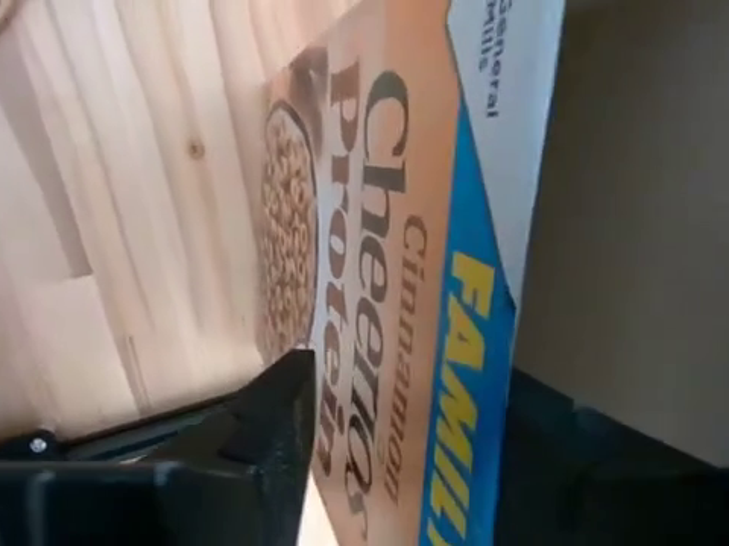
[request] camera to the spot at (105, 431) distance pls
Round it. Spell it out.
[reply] Thirty-six centimetres.
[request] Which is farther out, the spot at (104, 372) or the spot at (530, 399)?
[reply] The spot at (104, 372).
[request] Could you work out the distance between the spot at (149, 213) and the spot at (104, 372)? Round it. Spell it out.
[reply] Twelve centimetres.
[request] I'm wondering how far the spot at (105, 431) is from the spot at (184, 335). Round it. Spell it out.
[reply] Nine centimetres.
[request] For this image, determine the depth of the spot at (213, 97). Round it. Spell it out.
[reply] Thirty-four centimetres.
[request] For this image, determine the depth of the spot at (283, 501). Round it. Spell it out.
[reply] Seven centimetres.
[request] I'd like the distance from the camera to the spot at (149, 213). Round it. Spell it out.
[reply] Thirty-four centimetres.
